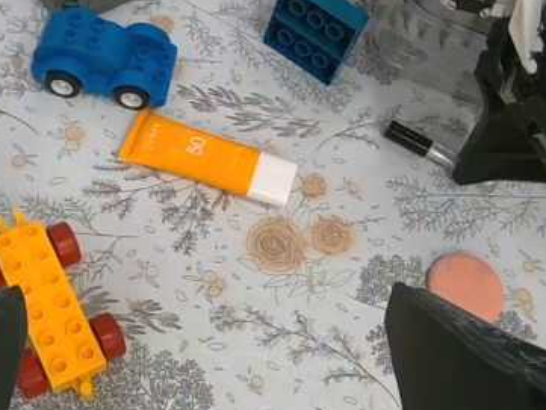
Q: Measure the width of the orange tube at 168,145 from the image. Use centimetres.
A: 3.3 centimetres
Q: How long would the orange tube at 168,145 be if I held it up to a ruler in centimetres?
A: 11.5 centimetres
